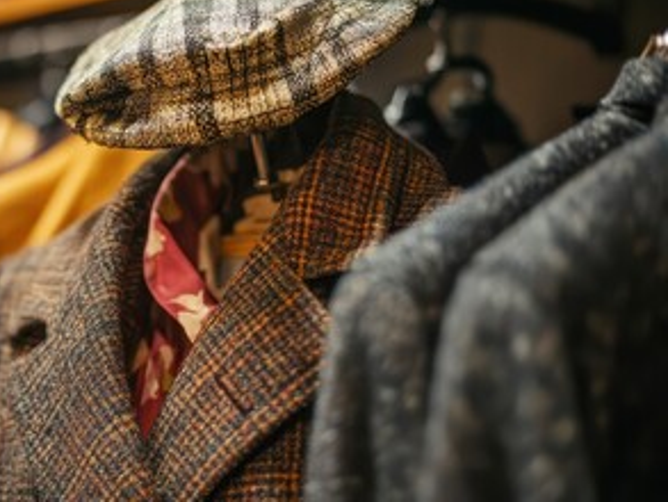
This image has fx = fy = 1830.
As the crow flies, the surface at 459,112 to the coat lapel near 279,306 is 0.30 m.
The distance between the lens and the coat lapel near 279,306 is 1.46 m.
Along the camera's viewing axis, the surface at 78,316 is 1.56 m out.
